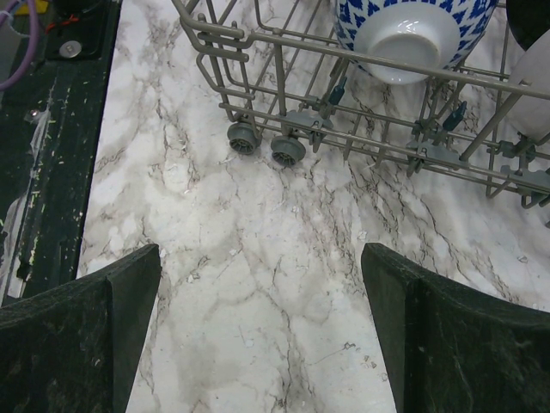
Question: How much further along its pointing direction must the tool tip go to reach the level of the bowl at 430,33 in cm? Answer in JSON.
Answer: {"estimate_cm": 13.4}

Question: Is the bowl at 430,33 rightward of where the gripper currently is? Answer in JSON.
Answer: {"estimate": true}

